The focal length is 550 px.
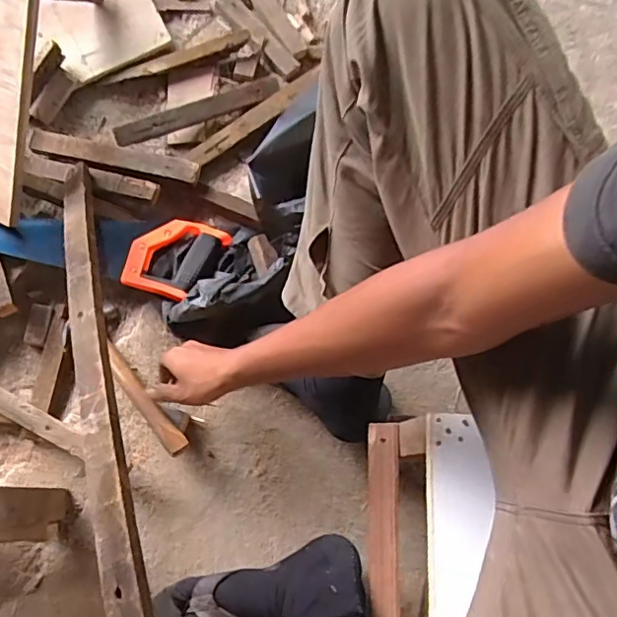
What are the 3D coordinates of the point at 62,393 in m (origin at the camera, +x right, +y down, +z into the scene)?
(-0.344, 0.119, 0.712)

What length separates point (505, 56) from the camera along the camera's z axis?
1.419ft

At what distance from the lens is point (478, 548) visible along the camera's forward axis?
51.5cm

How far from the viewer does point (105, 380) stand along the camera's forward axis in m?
0.509

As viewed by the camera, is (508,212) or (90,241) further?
(90,241)

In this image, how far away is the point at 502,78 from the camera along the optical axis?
0.434 m

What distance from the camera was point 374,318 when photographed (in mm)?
440

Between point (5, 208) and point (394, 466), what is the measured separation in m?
0.609

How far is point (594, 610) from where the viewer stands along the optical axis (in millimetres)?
401

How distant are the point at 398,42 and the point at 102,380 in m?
0.374

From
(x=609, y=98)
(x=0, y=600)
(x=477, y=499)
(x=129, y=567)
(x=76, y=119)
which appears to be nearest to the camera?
(x=129, y=567)

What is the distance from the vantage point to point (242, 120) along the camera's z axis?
86.3 cm

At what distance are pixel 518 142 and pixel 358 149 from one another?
12.7 cm

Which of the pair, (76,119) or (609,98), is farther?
(609,98)

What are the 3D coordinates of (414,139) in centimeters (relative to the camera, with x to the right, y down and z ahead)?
(7.5, -12.5, 45.4)

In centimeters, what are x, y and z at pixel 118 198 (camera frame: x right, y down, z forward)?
(-27.8, -15.6, 78.1)

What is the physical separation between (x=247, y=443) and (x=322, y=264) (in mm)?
287

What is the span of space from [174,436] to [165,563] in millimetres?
174

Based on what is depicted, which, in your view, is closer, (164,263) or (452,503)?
(452,503)

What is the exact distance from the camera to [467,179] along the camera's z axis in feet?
1.480

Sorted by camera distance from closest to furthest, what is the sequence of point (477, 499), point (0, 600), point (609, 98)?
point (477, 499), point (0, 600), point (609, 98)

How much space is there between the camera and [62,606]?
628 mm

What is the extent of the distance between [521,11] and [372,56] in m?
0.102
